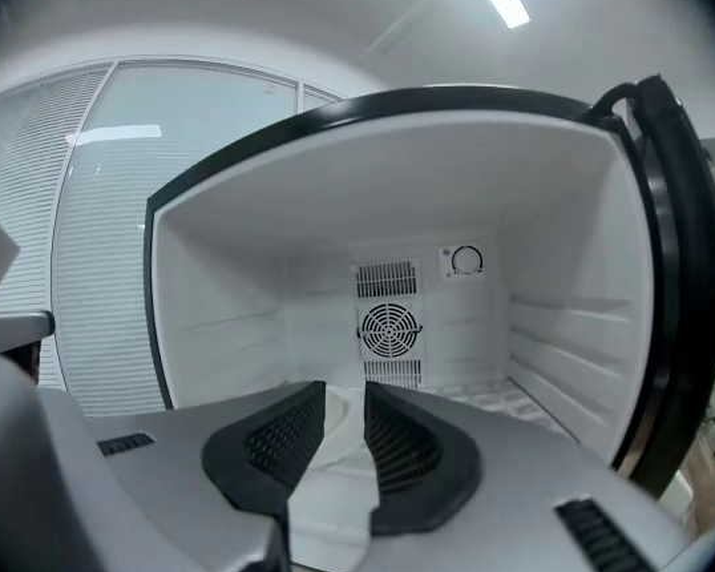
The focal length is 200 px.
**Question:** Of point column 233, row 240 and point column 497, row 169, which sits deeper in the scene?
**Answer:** point column 233, row 240

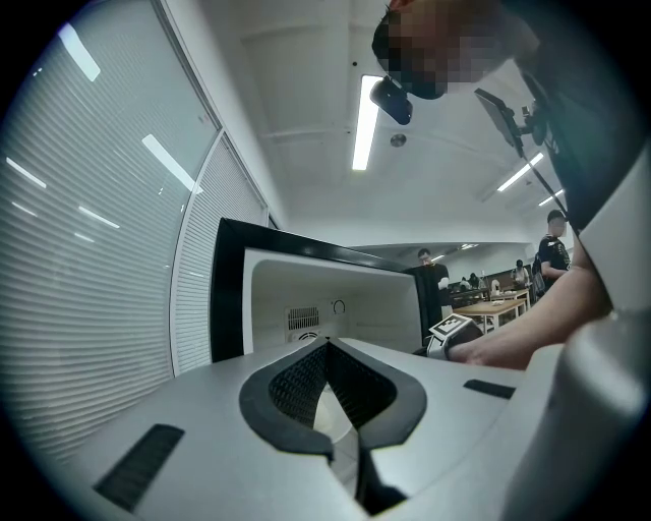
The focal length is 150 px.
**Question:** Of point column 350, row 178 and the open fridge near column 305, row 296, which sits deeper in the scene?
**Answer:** point column 350, row 178

